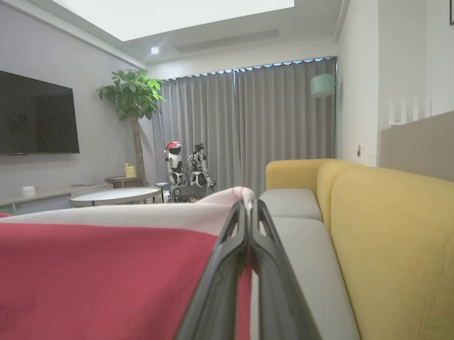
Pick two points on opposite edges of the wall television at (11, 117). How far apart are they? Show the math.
True size ≈ 72.8 cm
Endpoints: (11, 73), (11, 155)
Apparent size = 155 - 73 = 82 px
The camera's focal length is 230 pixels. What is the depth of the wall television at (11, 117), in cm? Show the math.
Distance = focal length · true size / apparent size = 230 · 72.8 / 82 = 204.2 cm
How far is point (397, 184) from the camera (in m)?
0.63
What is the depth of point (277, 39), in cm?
338.0
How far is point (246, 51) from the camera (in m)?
3.55
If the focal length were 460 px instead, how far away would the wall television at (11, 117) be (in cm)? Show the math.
Distance = focal length · true size / apparent size = 460 · 72.8 / 82 = 408.4 cm
